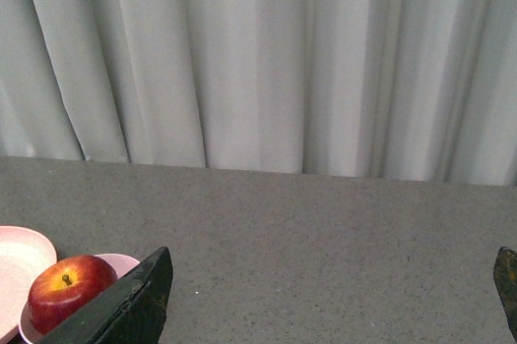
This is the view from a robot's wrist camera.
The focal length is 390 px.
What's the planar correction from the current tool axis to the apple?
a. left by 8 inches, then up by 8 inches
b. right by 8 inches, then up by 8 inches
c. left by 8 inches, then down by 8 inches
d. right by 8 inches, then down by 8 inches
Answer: c. left by 8 inches, then down by 8 inches
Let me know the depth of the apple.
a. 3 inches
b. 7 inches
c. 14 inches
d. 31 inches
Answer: c. 14 inches
